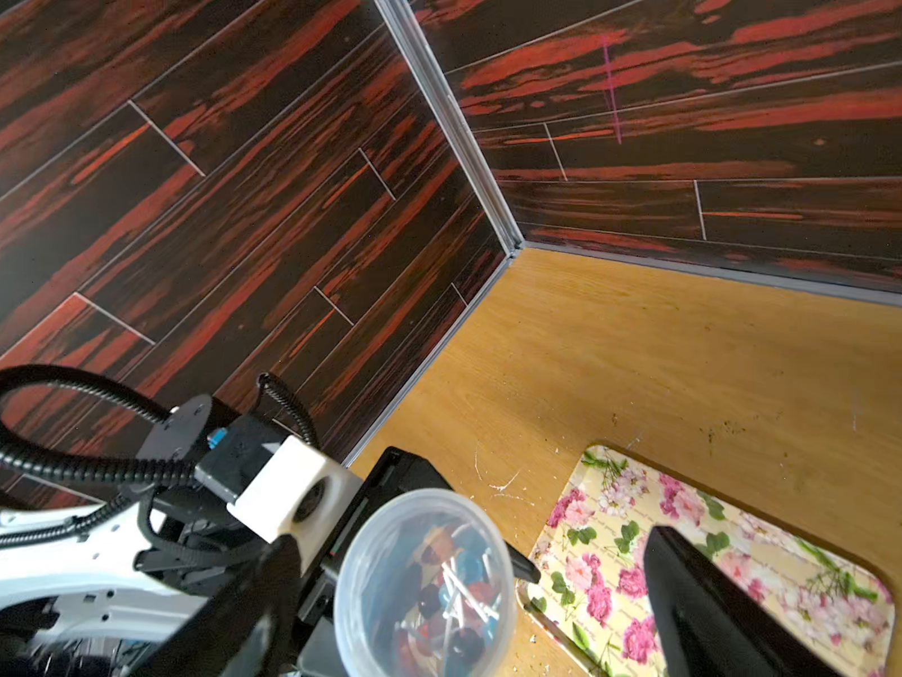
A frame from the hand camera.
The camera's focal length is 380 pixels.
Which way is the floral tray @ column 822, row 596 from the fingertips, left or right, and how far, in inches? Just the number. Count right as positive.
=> +12.5
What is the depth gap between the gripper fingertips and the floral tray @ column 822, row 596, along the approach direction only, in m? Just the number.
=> 0.146
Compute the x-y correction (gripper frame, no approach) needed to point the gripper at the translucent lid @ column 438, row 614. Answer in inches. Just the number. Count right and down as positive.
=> [-0.4, +1.4]
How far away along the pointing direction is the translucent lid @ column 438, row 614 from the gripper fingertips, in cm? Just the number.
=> 0.5
